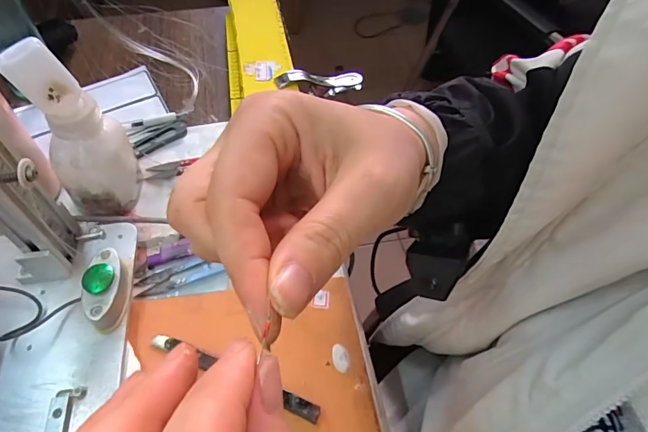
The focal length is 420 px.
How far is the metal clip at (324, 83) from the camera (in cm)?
51.7
